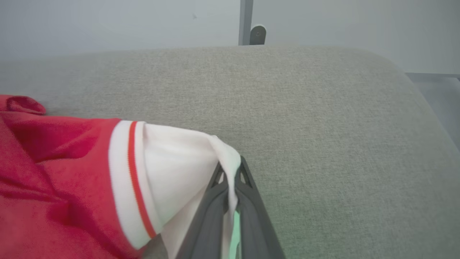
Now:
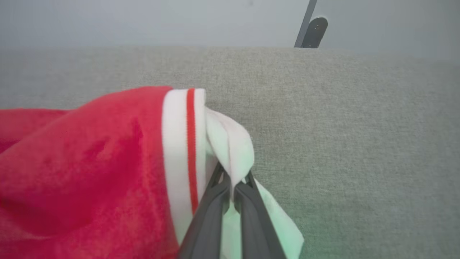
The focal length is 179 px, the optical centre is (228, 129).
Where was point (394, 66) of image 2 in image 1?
[290, 50]
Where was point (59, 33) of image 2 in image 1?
[31, 48]
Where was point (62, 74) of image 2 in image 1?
[32, 73]
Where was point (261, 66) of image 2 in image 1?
[187, 56]
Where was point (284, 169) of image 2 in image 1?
[191, 119]
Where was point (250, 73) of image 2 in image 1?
[178, 62]
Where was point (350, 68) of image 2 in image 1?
[254, 54]
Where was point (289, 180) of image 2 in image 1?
[194, 125]
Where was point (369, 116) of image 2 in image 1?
[260, 83]
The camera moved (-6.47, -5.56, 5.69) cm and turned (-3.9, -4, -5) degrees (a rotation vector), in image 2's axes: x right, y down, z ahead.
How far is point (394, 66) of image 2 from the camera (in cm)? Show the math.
In image 1: (290, 50)
Lens distortion: too large to triangulate
Depth by eye ~ 19.2 cm
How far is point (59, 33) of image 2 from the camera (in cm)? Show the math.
In image 1: (31, 48)
Lens distortion: too large to triangulate
Depth by eye ~ 35.3 cm
